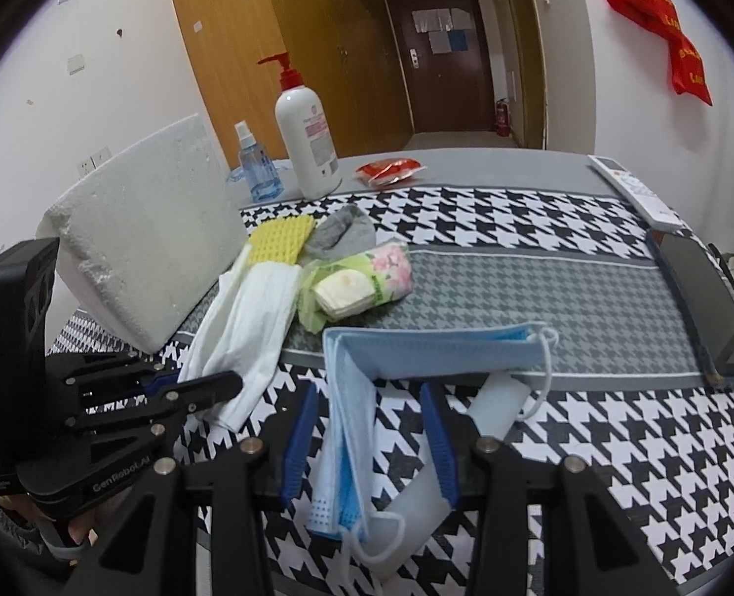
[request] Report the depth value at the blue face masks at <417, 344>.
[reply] 12.5 cm
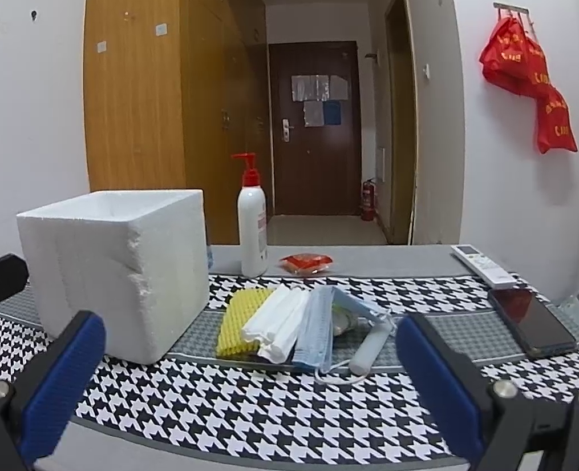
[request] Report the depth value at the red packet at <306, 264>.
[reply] 56.7 cm
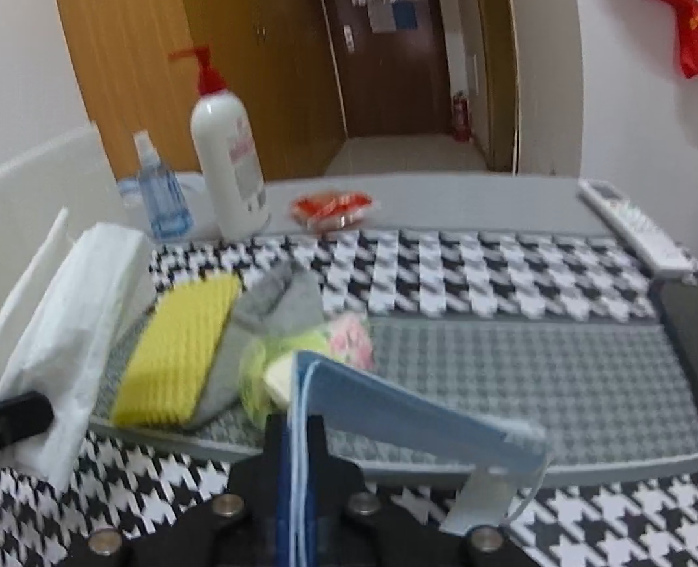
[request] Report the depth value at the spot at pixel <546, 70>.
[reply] 124.4 cm
